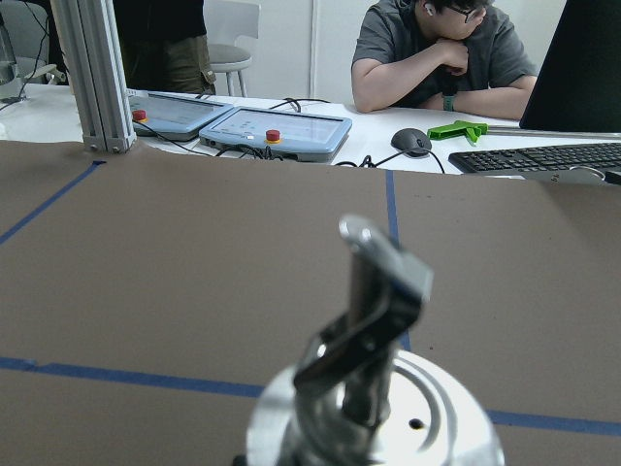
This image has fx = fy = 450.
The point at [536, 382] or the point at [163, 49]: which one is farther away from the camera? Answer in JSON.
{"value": "point at [163, 49]"}
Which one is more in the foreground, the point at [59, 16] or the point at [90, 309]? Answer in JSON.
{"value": "point at [90, 309]"}
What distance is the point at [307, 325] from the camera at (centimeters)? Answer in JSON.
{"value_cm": 36.5}
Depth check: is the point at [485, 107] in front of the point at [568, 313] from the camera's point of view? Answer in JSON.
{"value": false}
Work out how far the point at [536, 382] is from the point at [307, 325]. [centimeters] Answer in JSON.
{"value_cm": 17.4}
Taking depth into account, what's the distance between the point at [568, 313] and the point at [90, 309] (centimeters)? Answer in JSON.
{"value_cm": 40.7}
